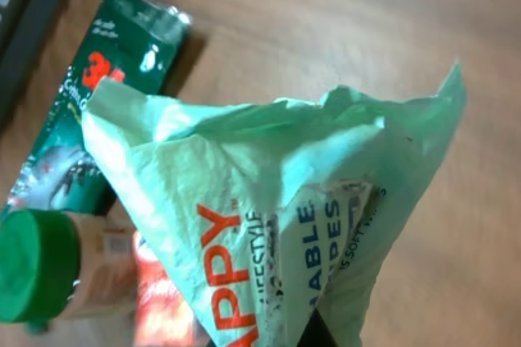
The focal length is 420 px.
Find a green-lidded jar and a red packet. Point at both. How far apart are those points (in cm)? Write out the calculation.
Green-lidded jar: at (62, 275), depth ~ 22.8 cm
Red packet: at (167, 325), depth ~ 23.4 cm
Difference in the image plane ~ 6.4 cm
Depth difference = 23.4 - 22.8 = 0.6 cm
Straight-line distance = sqrt(difference in the image plane**2 + depth difference**2) = sqrt(6.4**2 + 0.6**2) = 6.4 cm
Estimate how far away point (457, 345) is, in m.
0.173
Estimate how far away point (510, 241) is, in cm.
16.9
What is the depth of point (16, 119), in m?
0.473
